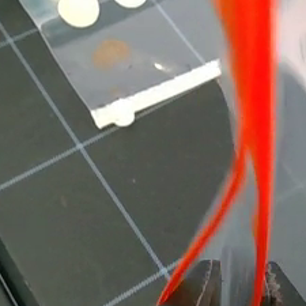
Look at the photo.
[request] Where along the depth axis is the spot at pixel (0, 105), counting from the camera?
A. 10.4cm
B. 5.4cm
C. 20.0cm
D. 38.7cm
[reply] D
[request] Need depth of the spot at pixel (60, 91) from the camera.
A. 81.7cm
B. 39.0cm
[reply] B
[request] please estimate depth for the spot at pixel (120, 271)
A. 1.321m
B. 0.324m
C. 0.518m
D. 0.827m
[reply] B
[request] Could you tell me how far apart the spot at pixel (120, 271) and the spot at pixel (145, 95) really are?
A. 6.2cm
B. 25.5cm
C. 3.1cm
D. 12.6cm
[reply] D
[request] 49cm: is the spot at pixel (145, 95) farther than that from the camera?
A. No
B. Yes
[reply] A
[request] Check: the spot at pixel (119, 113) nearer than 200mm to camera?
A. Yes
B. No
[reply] B
